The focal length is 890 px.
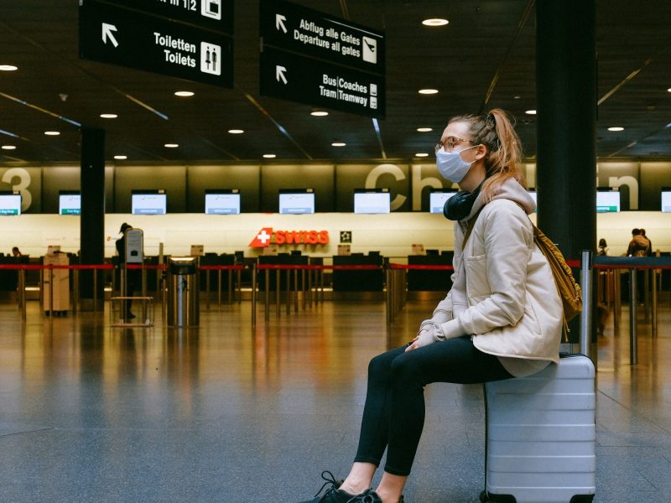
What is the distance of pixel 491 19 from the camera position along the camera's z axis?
9877mm

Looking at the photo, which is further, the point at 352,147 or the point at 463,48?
the point at 352,147

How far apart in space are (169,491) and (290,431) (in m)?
1.26

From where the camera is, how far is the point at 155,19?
19.7 ft

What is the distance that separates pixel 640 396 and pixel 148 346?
5.23 meters

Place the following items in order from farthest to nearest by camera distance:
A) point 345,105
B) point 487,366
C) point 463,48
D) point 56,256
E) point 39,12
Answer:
point 56,256 > point 463,48 > point 39,12 > point 345,105 > point 487,366

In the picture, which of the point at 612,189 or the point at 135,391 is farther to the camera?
the point at 612,189

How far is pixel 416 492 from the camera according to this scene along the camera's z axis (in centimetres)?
337

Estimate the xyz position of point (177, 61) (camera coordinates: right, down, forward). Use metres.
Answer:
(-1.10, -1.33, 6.18)

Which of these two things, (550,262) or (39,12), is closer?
(550,262)

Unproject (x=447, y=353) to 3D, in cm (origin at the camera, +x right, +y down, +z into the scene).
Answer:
(38, 34, 301)

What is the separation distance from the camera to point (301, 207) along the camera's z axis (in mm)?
24109

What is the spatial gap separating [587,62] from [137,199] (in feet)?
59.6

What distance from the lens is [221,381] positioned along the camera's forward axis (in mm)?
6426

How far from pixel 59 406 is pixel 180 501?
2401mm

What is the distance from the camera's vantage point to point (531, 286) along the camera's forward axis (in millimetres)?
3038

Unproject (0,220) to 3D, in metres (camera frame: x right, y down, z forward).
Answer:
(-9.54, -0.87, 25.07)

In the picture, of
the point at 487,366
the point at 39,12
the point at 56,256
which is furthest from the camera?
the point at 56,256

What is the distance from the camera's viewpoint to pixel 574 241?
764 centimetres

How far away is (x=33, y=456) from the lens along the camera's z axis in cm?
394

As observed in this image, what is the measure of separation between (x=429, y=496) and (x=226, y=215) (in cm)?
2153

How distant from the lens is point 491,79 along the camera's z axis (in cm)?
1300

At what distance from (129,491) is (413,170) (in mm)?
21579
